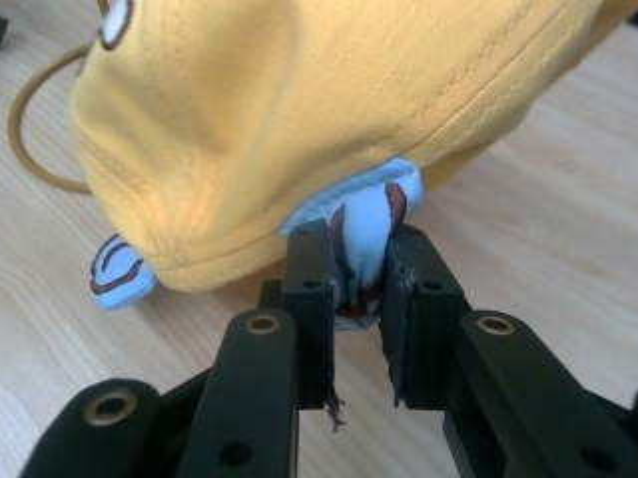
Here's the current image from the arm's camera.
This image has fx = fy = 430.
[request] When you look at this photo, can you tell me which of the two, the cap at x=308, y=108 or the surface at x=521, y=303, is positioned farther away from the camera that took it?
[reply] The surface at x=521, y=303.
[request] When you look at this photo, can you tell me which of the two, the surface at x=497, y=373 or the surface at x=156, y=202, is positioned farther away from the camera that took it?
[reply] The surface at x=156, y=202.
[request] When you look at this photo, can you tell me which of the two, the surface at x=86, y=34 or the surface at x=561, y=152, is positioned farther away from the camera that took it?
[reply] The surface at x=86, y=34.
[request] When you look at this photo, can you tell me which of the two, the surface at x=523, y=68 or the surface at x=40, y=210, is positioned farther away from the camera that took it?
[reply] The surface at x=40, y=210.
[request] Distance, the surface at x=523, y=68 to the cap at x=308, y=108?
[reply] 5.4 cm.
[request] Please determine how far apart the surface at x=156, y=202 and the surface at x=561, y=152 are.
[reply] 26.0 cm.
